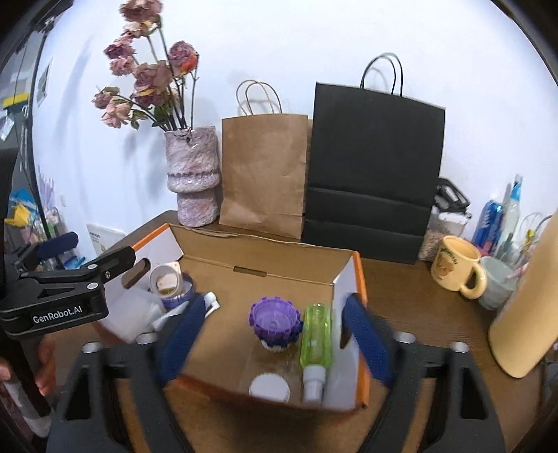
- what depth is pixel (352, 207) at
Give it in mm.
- It's roughly 376 mm from the lens.
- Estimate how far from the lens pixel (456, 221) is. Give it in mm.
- Depth: 318 mm.
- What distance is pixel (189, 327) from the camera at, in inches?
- The camera is 3.4 in from pixel (189, 327).
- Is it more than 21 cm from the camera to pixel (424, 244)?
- yes
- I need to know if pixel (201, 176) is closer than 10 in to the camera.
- no
